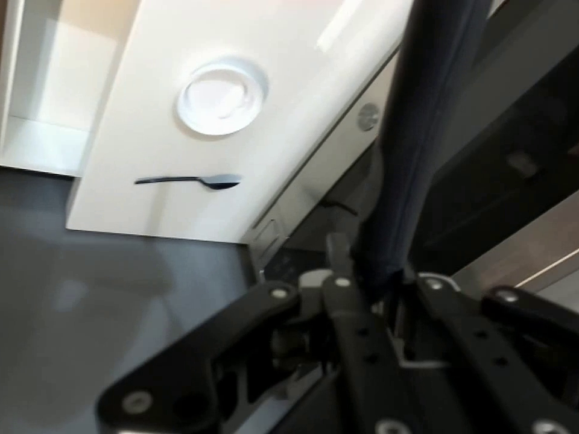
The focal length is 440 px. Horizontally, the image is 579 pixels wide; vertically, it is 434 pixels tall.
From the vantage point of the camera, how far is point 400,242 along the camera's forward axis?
0.443 feet

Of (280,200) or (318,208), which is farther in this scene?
(280,200)

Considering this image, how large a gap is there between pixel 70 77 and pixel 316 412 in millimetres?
624

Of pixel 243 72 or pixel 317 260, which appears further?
pixel 317 260

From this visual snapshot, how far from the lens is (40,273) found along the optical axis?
559 millimetres

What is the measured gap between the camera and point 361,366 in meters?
0.086

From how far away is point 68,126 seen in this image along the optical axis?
25.52 inches

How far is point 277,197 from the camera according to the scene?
65.2 centimetres

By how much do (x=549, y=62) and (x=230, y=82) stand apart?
11.64 inches

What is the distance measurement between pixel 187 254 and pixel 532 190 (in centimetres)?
49.1

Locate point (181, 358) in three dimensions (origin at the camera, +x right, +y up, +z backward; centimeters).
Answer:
(-2.3, -3.0, -9.4)

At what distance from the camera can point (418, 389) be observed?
3.46 inches

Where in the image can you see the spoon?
(426, 120)

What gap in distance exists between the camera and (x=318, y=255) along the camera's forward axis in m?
0.561

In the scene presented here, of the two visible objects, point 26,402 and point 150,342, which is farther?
point 150,342

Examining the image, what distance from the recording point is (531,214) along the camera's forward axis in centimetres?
35.3

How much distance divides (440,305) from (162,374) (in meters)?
0.070

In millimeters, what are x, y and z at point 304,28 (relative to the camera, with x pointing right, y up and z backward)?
(15, 190, -447)
